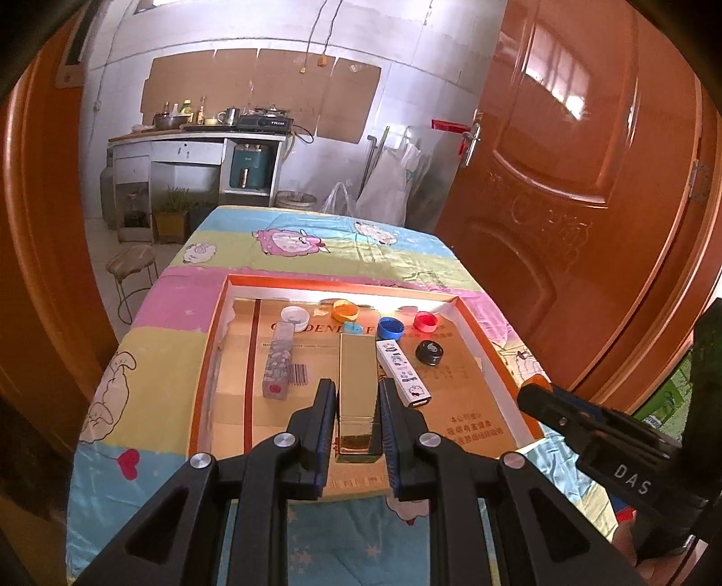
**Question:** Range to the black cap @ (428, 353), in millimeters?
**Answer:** Approx. 284 millimeters

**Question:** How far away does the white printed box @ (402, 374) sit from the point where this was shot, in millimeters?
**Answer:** Approx. 251 millimeters

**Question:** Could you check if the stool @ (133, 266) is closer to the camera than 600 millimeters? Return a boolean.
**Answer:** False

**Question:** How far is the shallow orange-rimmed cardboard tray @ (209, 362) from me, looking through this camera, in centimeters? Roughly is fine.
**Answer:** Approx. 20 centimeters

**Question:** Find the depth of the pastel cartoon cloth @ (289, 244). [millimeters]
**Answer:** Approx. 444 millimeters

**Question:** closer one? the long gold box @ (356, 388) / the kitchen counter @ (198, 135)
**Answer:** The long gold box

